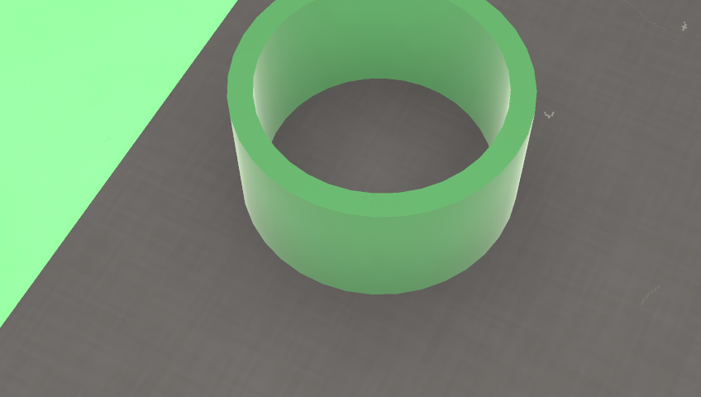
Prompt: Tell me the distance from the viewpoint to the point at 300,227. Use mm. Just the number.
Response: 333

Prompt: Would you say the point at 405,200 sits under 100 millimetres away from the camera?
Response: no

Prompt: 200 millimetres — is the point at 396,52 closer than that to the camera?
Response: no

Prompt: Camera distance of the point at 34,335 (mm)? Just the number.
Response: 349

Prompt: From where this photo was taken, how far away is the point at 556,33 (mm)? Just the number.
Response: 408

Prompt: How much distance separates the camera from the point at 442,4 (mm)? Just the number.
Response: 357

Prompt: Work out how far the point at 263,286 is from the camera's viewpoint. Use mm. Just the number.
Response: 357

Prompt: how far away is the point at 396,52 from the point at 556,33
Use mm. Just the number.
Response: 63

